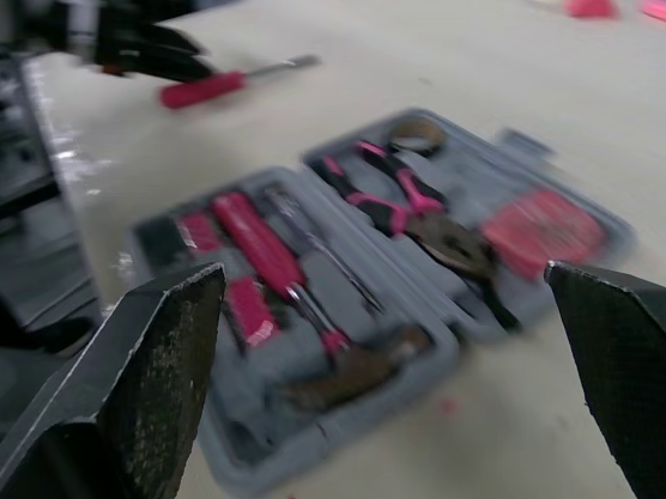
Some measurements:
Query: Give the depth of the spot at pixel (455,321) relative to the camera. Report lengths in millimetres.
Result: Estimated at 224 millimetres.
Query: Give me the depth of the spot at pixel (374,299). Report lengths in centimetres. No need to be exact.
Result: 24 centimetres, roughly.
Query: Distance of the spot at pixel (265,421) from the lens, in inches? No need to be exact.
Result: Depth: 8 inches.
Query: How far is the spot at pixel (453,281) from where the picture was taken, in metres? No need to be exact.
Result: That's 0.24 metres.
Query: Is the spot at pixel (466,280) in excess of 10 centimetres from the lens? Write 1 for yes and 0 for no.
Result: 1
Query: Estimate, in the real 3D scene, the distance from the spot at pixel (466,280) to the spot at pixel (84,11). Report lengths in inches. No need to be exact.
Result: roughly 15 inches
